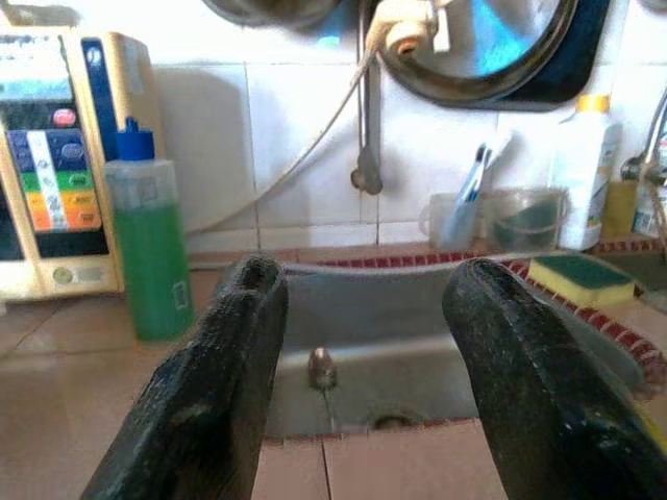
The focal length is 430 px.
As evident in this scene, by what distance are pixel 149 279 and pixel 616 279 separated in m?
0.50

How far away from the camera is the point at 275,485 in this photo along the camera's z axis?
25.4 centimetres

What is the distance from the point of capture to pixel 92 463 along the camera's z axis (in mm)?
272

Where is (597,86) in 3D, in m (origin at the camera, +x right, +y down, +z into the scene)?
(0.414, -0.257, 0.667)

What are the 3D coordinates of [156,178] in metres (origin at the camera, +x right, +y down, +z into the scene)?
(-0.157, -0.061, 0.369)

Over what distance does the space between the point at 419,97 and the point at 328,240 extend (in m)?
0.25

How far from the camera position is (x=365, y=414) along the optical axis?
550 millimetres

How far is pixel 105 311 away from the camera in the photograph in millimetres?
468

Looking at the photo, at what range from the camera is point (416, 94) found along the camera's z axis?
0.62 meters

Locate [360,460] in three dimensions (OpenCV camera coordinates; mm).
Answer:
(15, 136, 271)

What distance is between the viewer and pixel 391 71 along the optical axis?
595 mm

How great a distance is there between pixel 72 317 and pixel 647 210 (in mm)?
854

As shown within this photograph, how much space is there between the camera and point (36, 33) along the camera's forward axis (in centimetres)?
37.9

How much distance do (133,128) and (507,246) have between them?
0.49 meters

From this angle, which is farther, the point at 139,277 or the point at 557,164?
the point at 557,164

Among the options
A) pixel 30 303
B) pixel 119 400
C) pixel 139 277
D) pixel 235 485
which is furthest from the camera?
pixel 30 303

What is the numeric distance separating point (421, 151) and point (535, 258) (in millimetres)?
232

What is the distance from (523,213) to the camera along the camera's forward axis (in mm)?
587

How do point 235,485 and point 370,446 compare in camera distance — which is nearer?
point 235,485

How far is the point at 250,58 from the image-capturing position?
581 mm

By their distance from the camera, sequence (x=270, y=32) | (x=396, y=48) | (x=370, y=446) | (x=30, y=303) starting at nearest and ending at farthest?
(x=370, y=446) → (x=396, y=48) → (x=30, y=303) → (x=270, y=32)

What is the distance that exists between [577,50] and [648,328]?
397 millimetres

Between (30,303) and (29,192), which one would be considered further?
(30,303)
